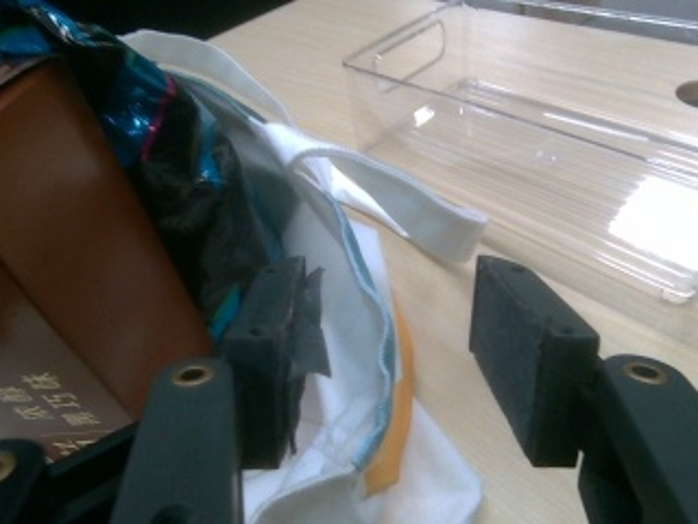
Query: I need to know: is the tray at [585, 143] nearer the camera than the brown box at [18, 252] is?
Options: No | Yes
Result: No
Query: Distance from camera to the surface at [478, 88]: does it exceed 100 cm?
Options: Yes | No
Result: No
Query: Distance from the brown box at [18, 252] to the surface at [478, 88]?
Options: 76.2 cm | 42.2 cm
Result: 42.2 cm
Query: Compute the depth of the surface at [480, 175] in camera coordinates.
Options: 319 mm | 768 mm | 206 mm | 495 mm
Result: 319 mm
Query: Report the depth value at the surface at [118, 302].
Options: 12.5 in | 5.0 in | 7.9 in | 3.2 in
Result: 5.0 in
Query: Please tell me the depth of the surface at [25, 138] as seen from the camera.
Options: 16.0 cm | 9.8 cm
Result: 9.8 cm
